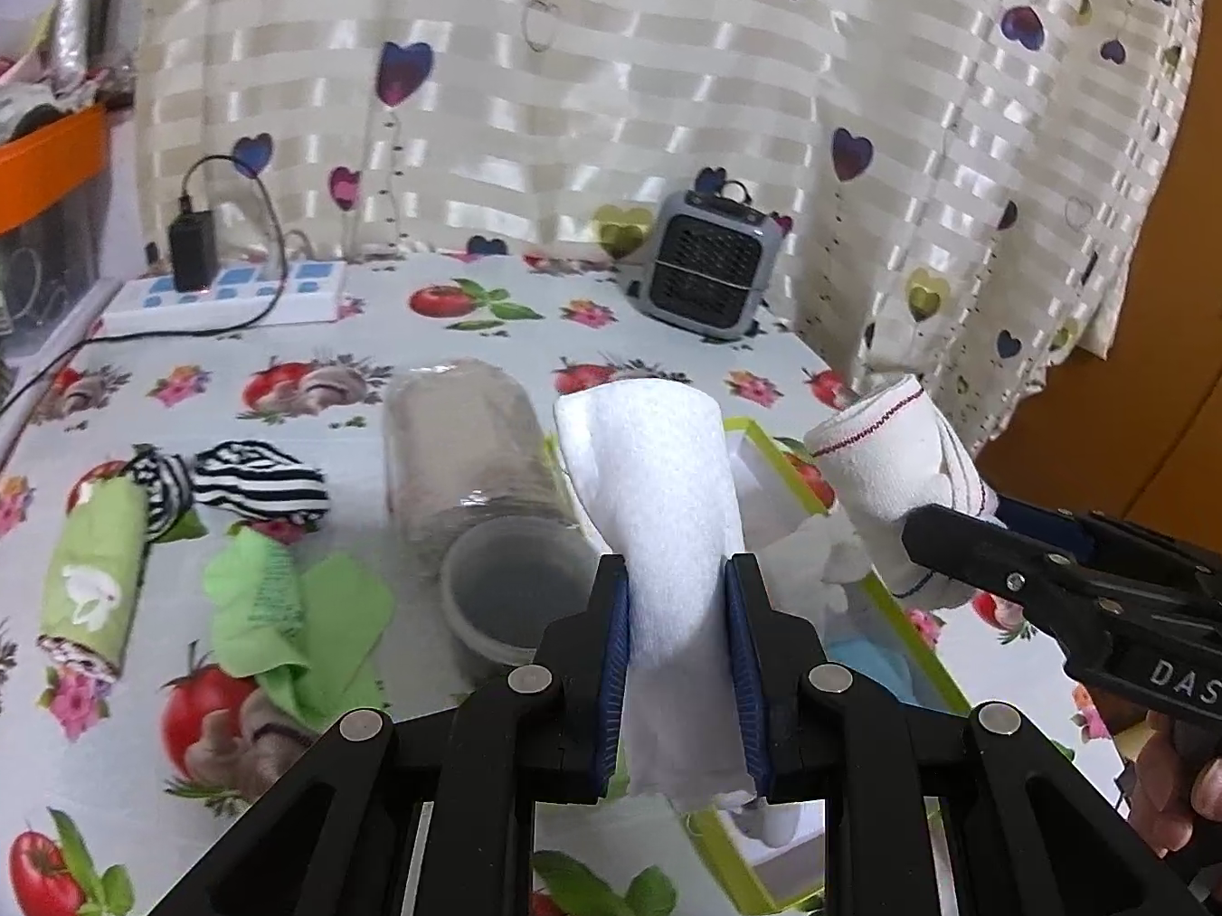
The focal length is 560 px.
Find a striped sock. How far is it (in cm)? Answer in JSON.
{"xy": [259, 484], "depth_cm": 23.0}
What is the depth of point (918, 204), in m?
0.560
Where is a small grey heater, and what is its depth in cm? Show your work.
Location: (706, 267)
Edges: (651, 233), (771, 275)
Size in the image = √((771 - 651)² + (275 - 233)²) = 127 px
Actual size ≈ 12.1 cm
Distance = focal length · actual size / size in the image = 560 · 12.1 / 127 = 53.4 cm
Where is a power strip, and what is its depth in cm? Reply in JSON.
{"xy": [222, 294], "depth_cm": 36.2}
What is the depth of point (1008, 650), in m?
0.318
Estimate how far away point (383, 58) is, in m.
0.377
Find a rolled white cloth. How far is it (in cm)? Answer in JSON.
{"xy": [661, 484], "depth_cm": 12.1}
